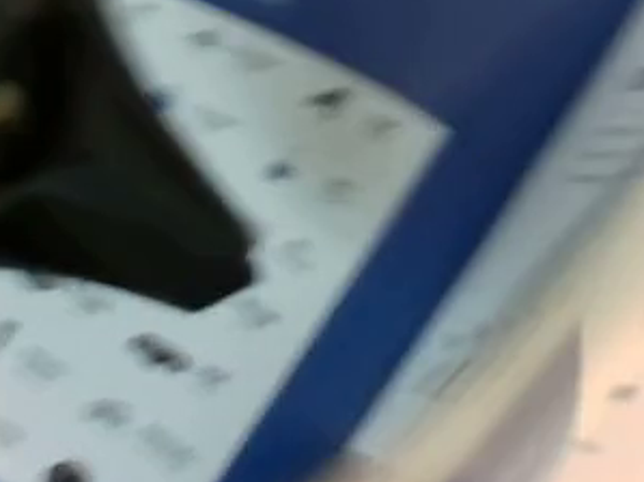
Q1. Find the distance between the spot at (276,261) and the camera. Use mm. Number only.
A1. 342

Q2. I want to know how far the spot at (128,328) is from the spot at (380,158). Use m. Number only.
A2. 0.080

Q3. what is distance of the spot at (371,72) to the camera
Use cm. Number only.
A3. 35.5

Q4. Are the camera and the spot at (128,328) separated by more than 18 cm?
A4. yes

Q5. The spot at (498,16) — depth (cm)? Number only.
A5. 35.6

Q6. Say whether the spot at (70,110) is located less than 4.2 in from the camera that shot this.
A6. no

